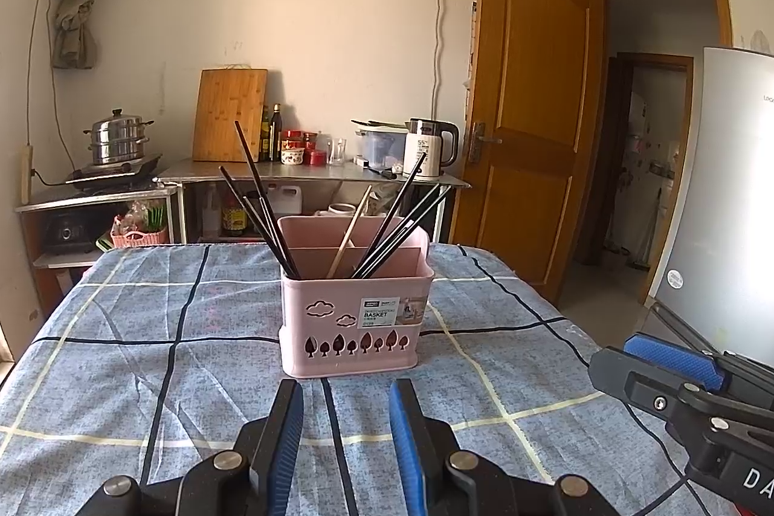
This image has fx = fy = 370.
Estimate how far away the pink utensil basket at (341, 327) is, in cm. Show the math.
Actual size ≈ 14.1 cm
Opposite edges: (282, 297), (427, 296)
Size in pixels = sqrt((427 - 282)^2 + (297 - 296)^2) = 145 px
Depth = focal length * actual size / size in pixels = 370 * 14.1 / 145 = 36.0 cm
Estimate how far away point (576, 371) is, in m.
0.394
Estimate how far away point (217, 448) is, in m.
0.277
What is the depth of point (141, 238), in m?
1.220
